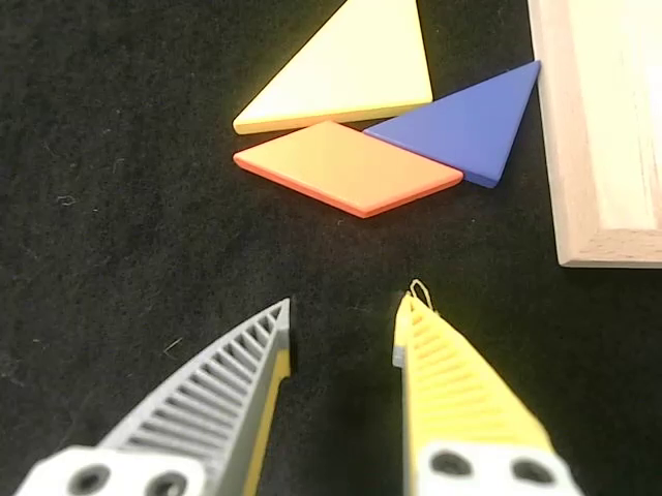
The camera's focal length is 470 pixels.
- Between the surface at 573,316 and the surface at 529,49, how much farther out is the latter (centimeters)?
- ~2.4 centimetres
- Please determine how far apart the orange parallelogram seen at 347,168 and the surface at 320,101 are. Measure in centimeters.
- ~2.7 centimetres
- Find the depth of the orange parallelogram seen at 347,168. Measure in centimeters.
- ~15.3 centimetres
- how far away is the surface at 320,101 from the camera in this shot
Measure in centimeters.
- ~16.2 centimetres
